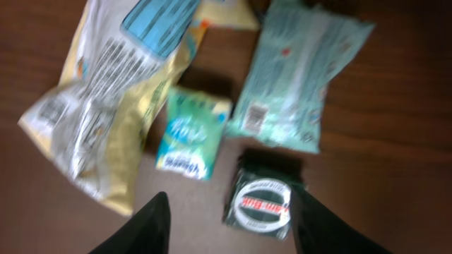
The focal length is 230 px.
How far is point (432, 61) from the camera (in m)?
0.196
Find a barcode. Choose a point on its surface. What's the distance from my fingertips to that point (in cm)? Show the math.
Where the fingertips would meet: pixel (223, 209), depth: about 9.5 cm
Barcode: pixel (256, 113), depth: about 18.4 cm
Ahead = object depth - fingertip depth = 18.4 - 9.5 = 8.9 cm
Right of the fingertips: about 2.7 cm
Down from the fingertips: about -4.5 cm
Straight-line distance = sqrt(ahead^2 + right^2 + down^2) = sqrt(8.9^2 + 2.7^2 + (-4.5)^2) = 10.3 cm
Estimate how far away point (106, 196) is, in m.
0.162
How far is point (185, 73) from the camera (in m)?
0.204
